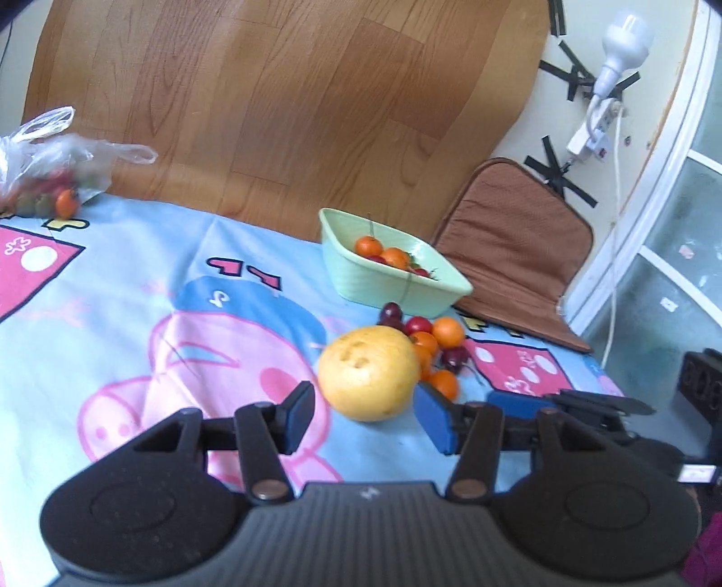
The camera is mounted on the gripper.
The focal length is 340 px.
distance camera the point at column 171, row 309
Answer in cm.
22.3
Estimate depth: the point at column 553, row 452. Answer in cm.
6.7
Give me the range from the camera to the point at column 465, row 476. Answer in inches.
2.4
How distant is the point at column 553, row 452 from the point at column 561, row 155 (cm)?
61.0
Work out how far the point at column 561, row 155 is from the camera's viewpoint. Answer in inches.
19.4
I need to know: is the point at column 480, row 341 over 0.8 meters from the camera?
Nope.
